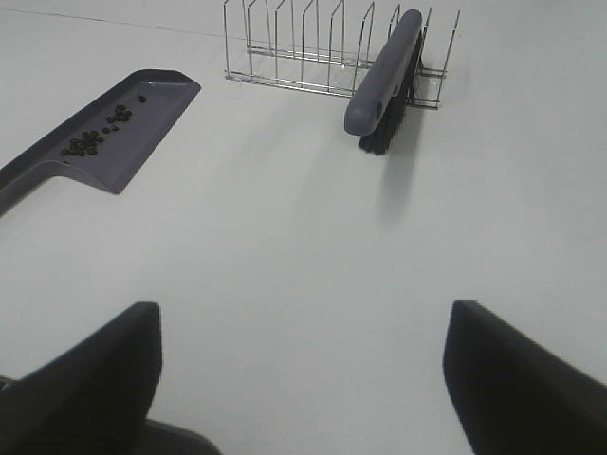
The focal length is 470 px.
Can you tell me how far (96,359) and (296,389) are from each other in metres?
0.299

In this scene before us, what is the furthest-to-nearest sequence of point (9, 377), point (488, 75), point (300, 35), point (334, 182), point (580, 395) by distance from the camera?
point (300, 35) > point (488, 75) > point (334, 182) > point (9, 377) > point (580, 395)

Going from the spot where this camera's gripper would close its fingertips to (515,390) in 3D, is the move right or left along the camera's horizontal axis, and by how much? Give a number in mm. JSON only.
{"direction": "right", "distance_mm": 39}

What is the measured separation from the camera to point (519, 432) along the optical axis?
8.7 centimetres

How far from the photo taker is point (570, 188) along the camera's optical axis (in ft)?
1.706

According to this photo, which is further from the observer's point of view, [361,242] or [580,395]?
[361,242]

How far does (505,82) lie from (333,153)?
29.1 centimetres

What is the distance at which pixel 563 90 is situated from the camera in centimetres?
65.5

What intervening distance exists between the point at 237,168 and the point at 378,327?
0.244 meters

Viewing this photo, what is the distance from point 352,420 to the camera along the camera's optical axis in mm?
348

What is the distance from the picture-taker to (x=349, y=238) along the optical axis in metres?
0.467

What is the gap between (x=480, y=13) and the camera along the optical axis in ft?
2.689

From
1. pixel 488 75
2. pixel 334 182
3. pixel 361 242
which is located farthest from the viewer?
pixel 488 75

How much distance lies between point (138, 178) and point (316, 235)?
0.210 meters

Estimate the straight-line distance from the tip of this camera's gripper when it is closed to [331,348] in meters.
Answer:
0.278

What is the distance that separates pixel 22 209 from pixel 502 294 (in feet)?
1.549

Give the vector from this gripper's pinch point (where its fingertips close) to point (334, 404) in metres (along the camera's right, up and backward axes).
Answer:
(0.022, -0.113, -0.236)

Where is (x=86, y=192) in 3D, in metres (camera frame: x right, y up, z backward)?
(-0.230, 0.019, -0.505)

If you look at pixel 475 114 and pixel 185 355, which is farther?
pixel 475 114

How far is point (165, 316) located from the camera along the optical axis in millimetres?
404

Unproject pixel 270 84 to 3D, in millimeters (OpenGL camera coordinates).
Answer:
(-46, 175, -660)

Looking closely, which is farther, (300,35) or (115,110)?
(300,35)

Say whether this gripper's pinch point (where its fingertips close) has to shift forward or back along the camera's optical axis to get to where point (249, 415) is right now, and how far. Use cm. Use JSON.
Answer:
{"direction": "forward", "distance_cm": 22.9}

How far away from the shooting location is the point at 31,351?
381 millimetres

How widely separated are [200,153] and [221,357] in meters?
0.262

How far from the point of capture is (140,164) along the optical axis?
53.9 cm

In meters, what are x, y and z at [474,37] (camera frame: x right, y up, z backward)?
(0.271, 0.276, -0.760)
